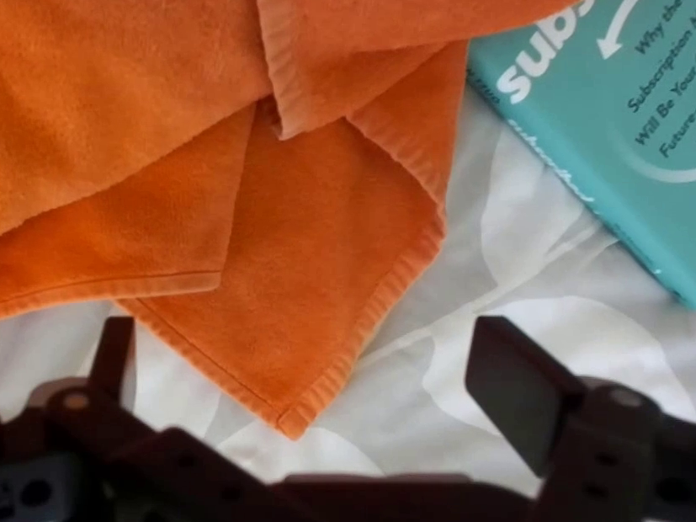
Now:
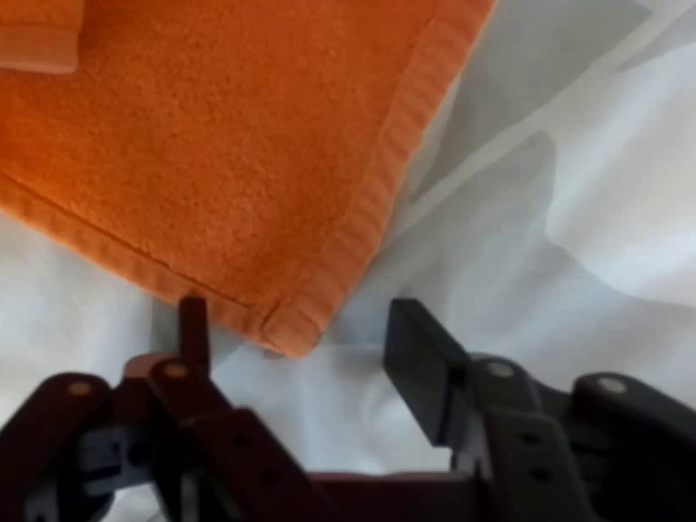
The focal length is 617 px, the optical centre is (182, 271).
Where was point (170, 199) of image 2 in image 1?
[242, 344]
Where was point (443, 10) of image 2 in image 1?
[394, 274]
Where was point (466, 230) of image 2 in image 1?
[382, 377]
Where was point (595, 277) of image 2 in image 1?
[442, 411]
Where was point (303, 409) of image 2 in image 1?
[281, 456]
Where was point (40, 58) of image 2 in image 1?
[207, 284]
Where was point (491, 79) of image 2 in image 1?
[412, 303]
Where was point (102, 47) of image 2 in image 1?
[225, 263]
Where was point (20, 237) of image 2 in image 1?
[160, 346]
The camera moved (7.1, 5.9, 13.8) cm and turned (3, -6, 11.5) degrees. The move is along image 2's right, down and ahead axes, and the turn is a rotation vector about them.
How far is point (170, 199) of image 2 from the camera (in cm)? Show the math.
In image 1: (242, 344)
Lens distortion: small
Without the rotation = (242, 344) rotated by (-3, 6, -11.5) degrees = (325, 358)
Shift in y = 358 − 199 = 159 px
Pixels from centre = 358 − 271 = 87 px
Depth = (focal length × move down − pixels from centre × move ahead) / shift = (617 × 5.9 − 87 × 13.8) / 159 = (3640.3 − 1200.6) / 159 = 2439.7 / 159 = 15.3 cm
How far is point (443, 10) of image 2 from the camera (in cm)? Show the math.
In image 1: (394, 274)
Lens distortion: small
Without the rotation = (394, 274) rotated by (-3, 6, -11.5) degrees = (468, 256)
Shift in y = 256 − 10 = 246 px
Pixels from centre = 256 − 271 = -15 px
Depth = (focal length × move down − pixels from centre × move ahead) / shift = (617 × 5.9 − (-15) × 13.8) / 246 = (3640.3 − (-207)) / 246 = 3847.3 / 246 = 15.6 cm
